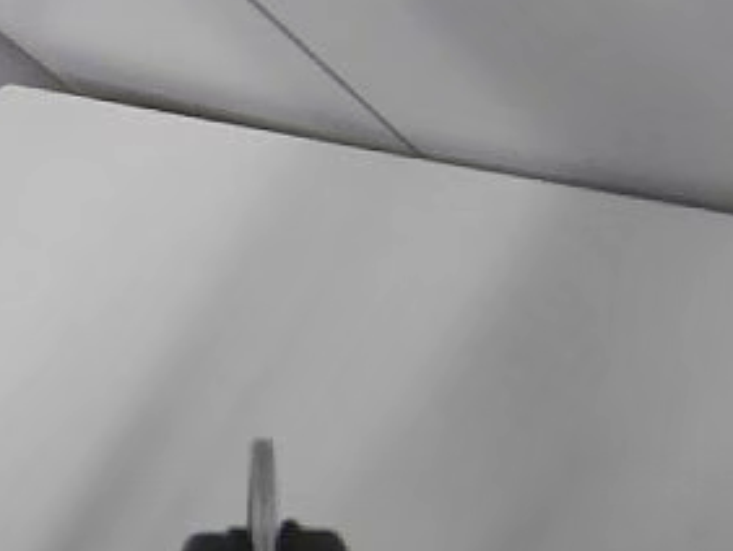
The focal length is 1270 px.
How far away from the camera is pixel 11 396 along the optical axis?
0.511 metres

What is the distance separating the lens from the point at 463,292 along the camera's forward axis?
351mm

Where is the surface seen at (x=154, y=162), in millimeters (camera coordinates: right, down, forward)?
(-88, -47, 527)

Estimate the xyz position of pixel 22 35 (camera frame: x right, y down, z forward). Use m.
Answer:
(-0.177, -0.123, 0.652)

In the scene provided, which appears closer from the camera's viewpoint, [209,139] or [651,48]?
[651,48]

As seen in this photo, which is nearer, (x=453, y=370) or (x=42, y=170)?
(x=453, y=370)

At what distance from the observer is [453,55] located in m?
0.307

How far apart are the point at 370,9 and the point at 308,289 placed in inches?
4.66

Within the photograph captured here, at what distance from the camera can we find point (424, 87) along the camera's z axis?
1.116ft

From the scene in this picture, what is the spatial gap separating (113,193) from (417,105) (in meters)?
0.221

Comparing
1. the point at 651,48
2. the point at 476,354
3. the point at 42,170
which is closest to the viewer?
the point at 651,48

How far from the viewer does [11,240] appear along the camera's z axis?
0.594 m

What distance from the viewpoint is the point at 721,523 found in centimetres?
26.1

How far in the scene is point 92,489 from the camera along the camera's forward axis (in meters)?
0.431

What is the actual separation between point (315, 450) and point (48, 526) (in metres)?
0.132

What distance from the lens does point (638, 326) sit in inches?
11.95

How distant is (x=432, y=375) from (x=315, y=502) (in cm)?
4.8

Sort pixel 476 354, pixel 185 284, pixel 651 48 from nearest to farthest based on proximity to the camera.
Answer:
pixel 651 48, pixel 476 354, pixel 185 284

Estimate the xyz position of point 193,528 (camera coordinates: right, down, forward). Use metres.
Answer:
(-0.052, 0.077, 0.381)

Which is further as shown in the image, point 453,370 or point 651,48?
point 453,370

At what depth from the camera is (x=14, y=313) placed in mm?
551

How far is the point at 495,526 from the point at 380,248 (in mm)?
113

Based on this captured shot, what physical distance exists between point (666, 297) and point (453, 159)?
10.1cm
